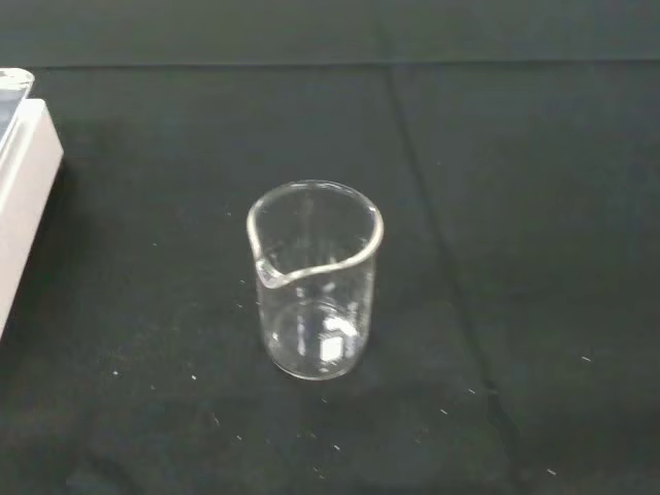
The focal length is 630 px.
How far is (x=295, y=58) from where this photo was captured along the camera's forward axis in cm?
60.5

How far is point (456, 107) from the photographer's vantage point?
0.558 meters

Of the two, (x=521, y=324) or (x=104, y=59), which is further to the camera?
(x=104, y=59)

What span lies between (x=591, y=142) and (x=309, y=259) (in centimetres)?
29.7

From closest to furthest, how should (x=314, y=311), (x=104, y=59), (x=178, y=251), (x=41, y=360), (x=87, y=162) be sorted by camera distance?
(x=314, y=311) → (x=41, y=360) → (x=178, y=251) → (x=87, y=162) → (x=104, y=59)

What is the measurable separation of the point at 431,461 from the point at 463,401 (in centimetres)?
4.1

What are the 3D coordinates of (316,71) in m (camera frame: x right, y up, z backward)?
(-0.016, 0.166, -0.591)

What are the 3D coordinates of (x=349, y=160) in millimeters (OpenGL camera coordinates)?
(13, 70, -501)

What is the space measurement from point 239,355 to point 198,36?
0.381 m

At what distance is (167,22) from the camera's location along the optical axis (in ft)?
2.106

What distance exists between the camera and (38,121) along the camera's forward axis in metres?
0.431

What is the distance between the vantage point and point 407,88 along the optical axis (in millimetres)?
578

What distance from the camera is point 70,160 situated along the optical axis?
0.487 metres

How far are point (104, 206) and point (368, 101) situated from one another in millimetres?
244

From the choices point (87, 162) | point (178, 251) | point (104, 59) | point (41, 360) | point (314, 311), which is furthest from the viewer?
point (104, 59)

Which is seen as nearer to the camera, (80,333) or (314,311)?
(314,311)

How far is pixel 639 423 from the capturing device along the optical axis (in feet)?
1.147

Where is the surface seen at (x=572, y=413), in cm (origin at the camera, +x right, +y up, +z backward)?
(13.3, -9.1, -35.2)

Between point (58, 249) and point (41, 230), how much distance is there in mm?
24

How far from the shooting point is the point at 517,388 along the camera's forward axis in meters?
0.362

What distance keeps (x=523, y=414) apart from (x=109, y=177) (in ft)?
1.090

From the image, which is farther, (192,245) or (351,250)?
(192,245)

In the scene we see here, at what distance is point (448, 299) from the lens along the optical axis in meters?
0.405
